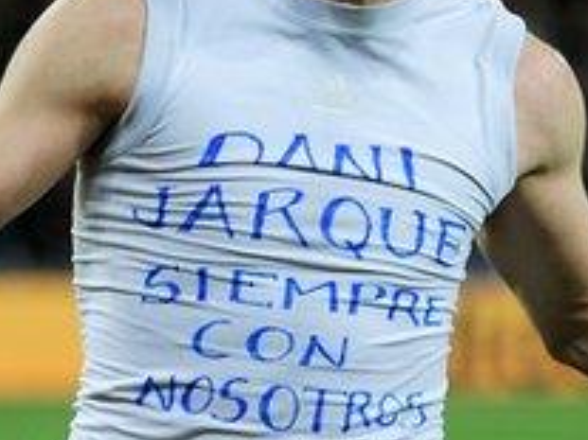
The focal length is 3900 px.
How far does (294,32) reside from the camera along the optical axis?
5408 millimetres

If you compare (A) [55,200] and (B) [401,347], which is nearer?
(B) [401,347]

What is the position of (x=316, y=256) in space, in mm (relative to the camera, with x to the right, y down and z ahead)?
(31, 50, 5273)

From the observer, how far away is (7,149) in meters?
5.17

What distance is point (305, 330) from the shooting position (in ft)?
17.3

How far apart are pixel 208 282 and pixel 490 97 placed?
20.3 inches

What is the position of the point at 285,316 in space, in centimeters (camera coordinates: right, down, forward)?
(-1, 13, 527)

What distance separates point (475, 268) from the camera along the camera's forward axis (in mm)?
25582

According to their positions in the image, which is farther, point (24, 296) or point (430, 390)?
point (24, 296)

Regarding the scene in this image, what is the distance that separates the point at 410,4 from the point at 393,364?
1.72ft

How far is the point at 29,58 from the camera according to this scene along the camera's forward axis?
520cm

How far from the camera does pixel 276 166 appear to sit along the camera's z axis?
5272mm

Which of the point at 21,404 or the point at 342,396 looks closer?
the point at 342,396

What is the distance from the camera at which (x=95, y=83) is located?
522cm

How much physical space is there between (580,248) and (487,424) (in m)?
18.0

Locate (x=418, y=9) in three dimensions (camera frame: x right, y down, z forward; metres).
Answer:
(0.18, -0.30, 5.50)

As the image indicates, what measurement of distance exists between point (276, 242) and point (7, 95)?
415 millimetres

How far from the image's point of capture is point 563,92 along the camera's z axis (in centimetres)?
562

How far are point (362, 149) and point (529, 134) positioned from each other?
0.35 meters

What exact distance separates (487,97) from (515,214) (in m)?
0.23

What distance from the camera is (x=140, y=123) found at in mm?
5268
